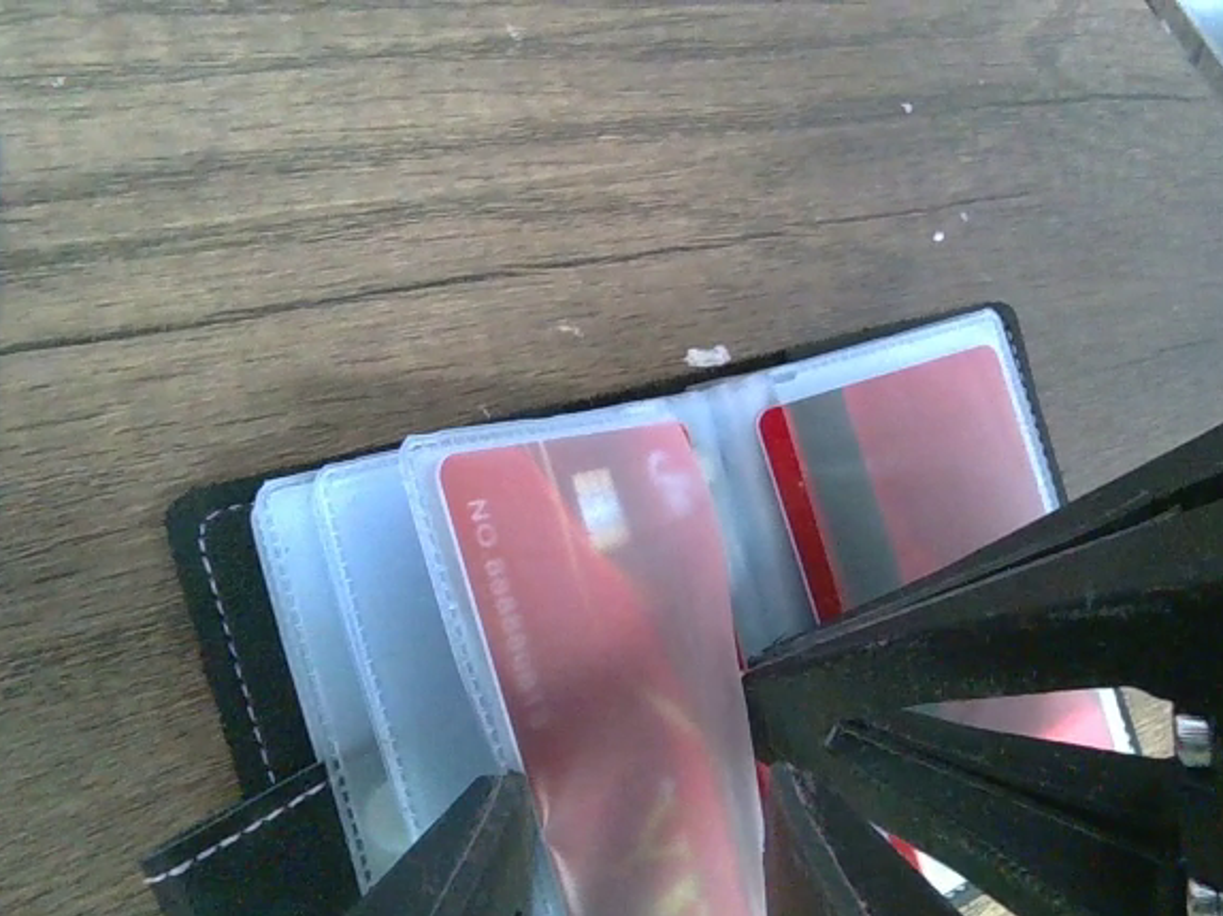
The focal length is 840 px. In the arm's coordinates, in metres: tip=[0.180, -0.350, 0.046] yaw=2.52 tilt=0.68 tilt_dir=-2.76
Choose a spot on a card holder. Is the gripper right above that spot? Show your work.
Card holder: at (218, 618)
Where the gripper would land: (612, 802)
Offset right in the image ≈ -0.048 m
Offset up in the image ≈ 0.024 m
Image right, in the arm's axes = (cos(yaw), sin(yaw)) = (cos(2.52), sin(2.52)) = (-0.813, 0.582)
Image up, in the arm's axes = (-sin(yaw), cos(yaw)) = (-0.582, -0.813)
Move = offset right × image right + offset up × image up = -0.048 × (-0.813, 0.582) + 0.024 × (-0.582, -0.813) = (0.025, -0.047) m
Target = tip + move = (0.180, -0.350) + (0.025, -0.047) = (0.205, -0.397) m
Distance to move = √(0.025² + (-0.047)²) = 0.053 m
Lined up (within 0.02 m)? 0.053 ≥ 0.02, so no
